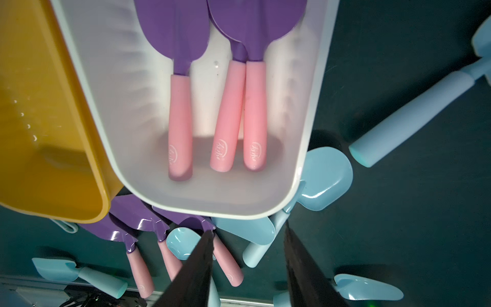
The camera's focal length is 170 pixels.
In a mirror-image copy of this photo, is the pale blue plastic shovel at (x=408, y=119) to the left or right of the purple shovel at (x=174, y=22)? -> left
To bring the pale blue plastic shovel at (x=408, y=119) into the middle of the view after focusing on the purple shovel at (x=174, y=22), should I tell the operator to pan right or left? -> right
Because of the white tub at (x=123, y=72), which side of the frame is the safe lane, right or left? -> right
